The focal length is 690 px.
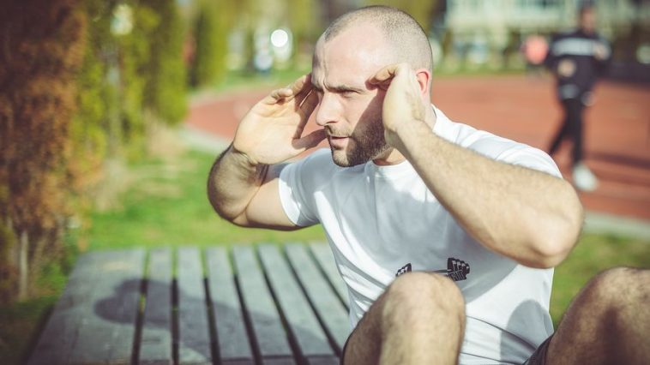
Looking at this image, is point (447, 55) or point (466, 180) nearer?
point (466, 180)

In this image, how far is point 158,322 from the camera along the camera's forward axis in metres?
3.40

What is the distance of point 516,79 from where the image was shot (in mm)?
37625

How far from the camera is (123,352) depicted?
3.06m

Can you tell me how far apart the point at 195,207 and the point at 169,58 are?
13.5 feet

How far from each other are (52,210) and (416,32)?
3.08 meters

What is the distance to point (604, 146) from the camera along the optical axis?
41.7ft

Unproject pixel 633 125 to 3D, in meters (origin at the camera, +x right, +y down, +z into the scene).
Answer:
(7.28, -1.35, 16.41)

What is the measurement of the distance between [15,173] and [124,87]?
3.43 m

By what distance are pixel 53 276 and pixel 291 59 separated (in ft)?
134

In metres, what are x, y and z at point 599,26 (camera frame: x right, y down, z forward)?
(22.90, -12.97, 57.84)

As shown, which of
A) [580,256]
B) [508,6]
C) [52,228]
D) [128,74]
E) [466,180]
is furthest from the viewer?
[508,6]

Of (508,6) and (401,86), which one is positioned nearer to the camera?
(401,86)

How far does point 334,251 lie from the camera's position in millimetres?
2496

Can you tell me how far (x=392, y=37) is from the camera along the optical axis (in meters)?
2.31

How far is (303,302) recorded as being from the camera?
3781 millimetres

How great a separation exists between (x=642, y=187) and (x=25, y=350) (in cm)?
774

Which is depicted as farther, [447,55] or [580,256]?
[447,55]

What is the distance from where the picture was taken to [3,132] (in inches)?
165

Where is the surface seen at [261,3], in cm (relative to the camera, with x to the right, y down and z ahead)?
(-437, -1239, 4812)

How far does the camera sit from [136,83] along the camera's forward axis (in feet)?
25.6

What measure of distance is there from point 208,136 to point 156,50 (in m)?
2.84

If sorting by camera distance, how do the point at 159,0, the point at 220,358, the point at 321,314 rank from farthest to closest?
1. the point at 159,0
2. the point at 321,314
3. the point at 220,358
